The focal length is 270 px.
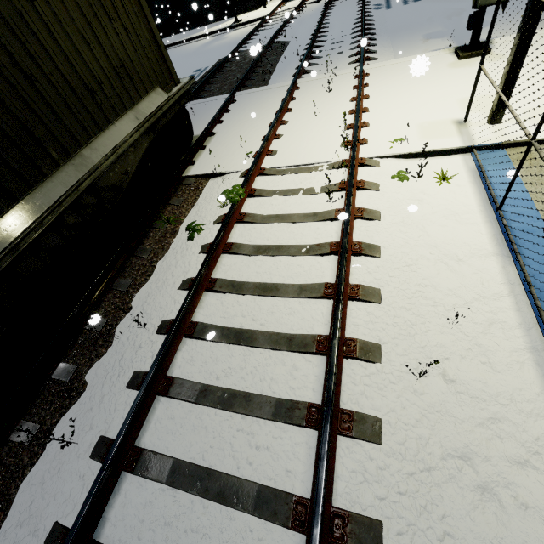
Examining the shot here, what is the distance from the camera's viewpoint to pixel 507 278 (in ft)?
10.8

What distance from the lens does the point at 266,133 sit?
716 centimetres

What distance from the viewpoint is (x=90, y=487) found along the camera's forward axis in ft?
9.24

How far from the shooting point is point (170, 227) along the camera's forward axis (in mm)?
5664

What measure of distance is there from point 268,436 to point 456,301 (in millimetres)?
2655

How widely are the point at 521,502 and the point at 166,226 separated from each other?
613 centimetres

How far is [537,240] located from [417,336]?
212cm

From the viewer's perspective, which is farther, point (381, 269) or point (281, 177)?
point (281, 177)

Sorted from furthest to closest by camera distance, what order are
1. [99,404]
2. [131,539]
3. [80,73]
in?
[80,73] > [99,404] > [131,539]

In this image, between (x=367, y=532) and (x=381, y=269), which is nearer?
(x=367, y=532)

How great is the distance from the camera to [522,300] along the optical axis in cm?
308

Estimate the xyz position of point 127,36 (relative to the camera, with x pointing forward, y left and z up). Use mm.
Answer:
(5293, 2820, 4590)

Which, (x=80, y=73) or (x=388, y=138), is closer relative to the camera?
(x=80, y=73)

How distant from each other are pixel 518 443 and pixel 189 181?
698 centimetres

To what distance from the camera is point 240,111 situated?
8625 mm

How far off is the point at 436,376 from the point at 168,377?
3.00 meters

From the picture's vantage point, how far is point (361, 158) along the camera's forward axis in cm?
523

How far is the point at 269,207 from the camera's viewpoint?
5168 mm

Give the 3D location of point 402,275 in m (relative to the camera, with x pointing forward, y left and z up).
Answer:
(3.63, -1.74, -0.05)

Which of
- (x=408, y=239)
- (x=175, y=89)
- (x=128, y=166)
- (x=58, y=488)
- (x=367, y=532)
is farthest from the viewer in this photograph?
(x=175, y=89)

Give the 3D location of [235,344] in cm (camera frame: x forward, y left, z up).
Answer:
(348, 46, -93)

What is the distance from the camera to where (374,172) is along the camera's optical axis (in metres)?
5.11

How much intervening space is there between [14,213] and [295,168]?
4719 millimetres
